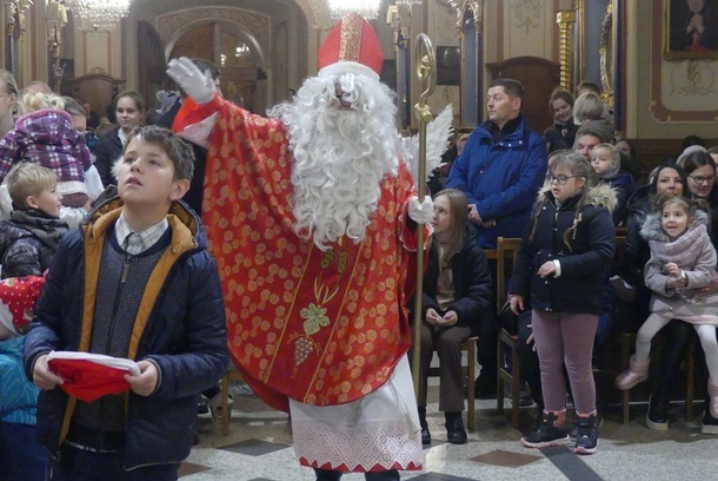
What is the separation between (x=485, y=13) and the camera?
15.9 m

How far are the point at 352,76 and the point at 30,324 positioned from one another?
196cm

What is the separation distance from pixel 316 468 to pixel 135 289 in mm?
2008

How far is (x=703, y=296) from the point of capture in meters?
6.21

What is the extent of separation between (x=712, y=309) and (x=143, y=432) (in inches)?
158

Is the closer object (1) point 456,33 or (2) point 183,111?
(2) point 183,111

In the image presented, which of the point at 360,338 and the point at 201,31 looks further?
the point at 201,31

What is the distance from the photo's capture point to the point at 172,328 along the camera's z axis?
306 centimetres

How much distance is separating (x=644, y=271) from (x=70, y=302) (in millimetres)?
3901

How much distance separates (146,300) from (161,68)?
2361cm

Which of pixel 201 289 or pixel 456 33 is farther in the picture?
pixel 456 33

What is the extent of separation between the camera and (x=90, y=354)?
289 cm

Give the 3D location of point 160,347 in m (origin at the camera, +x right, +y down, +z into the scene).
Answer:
(-0.50, 0.27, 3.06)

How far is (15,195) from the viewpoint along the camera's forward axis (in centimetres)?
419

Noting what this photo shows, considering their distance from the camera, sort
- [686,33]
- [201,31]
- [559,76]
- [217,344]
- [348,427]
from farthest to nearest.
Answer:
[201,31] → [559,76] → [686,33] → [348,427] → [217,344]

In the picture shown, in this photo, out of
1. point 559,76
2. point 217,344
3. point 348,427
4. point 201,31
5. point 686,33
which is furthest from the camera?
point 201,31

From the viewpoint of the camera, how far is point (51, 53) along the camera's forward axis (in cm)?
2069

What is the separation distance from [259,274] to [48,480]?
1782 millimetres

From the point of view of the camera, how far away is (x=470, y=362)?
6065 mm

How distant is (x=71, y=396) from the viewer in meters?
3.02

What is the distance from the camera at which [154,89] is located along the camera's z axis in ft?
85.1

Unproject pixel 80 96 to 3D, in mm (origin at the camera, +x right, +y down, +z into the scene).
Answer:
(-5227, -2708, 23017)

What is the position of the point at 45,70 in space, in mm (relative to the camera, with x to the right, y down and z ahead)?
(-4834, -2621, 18901)
